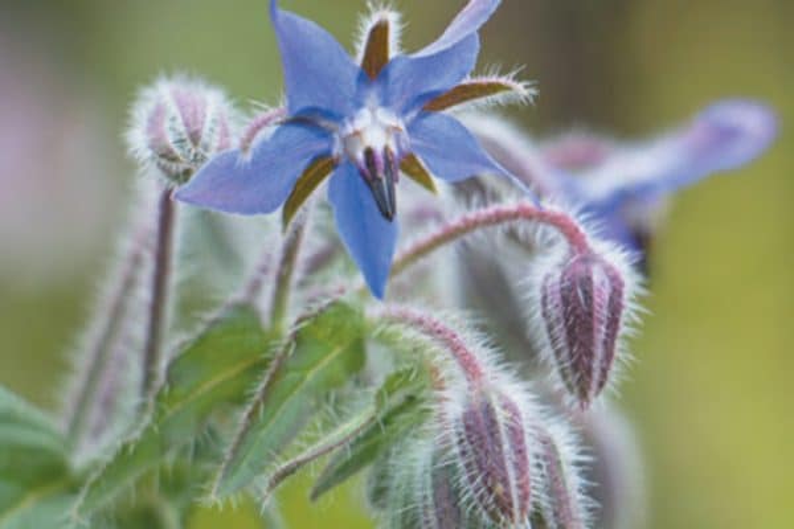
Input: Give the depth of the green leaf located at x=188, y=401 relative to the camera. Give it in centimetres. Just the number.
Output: 20.0
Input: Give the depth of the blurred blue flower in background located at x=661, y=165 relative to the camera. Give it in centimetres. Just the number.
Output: 24.3
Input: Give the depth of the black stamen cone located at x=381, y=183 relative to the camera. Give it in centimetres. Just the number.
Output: 18.3
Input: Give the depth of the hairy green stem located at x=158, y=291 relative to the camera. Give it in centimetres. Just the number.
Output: 20.5
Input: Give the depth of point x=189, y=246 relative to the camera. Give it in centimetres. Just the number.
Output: 23.3
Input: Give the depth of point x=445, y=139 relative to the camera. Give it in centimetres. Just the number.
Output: 18.5
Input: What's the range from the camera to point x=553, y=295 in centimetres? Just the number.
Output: 19.4
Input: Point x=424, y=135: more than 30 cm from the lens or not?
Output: no
